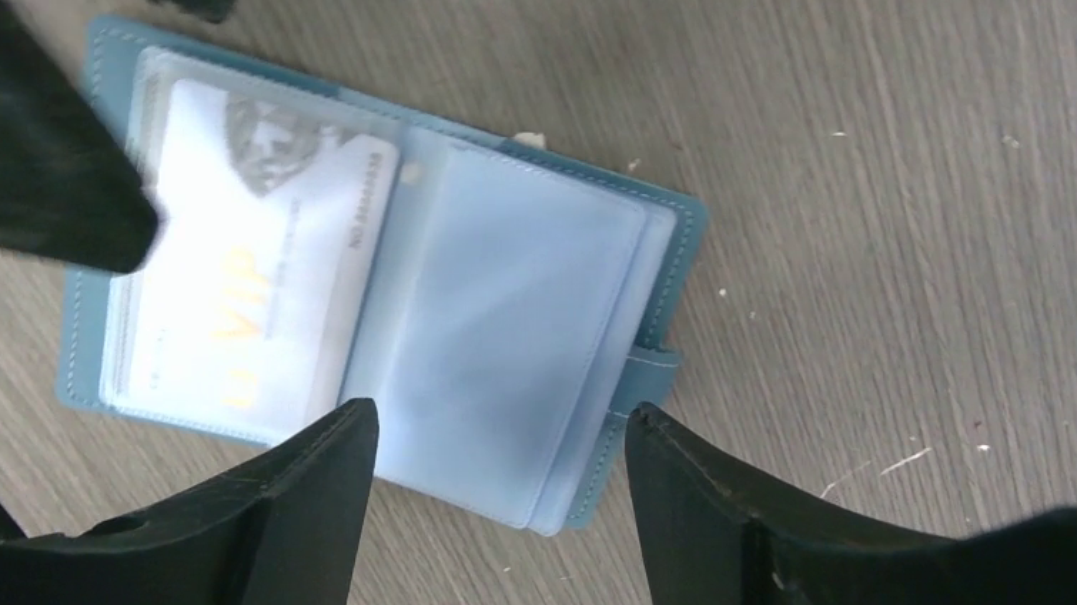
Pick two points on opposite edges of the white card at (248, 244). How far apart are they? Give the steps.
True size ~ 8.9 cm
Opposite edges: (208, 429), (279, 105)
Size in pixels = sqrt((279 - 208)**2 + (429 - 105)**2) = 332 px
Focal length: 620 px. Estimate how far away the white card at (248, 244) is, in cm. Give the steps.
Distance from the camera = focal length * true size / size in pixels = 620 * 8.9 / 332 = 16.6 cm
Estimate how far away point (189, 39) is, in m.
0.151
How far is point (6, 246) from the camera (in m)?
0.074
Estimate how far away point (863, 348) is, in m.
0.183
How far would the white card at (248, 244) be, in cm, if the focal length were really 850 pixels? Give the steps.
Distance from the camera = focal length * true size / size in pixels = 850 * 8.9 / 332 = 22.8 cm
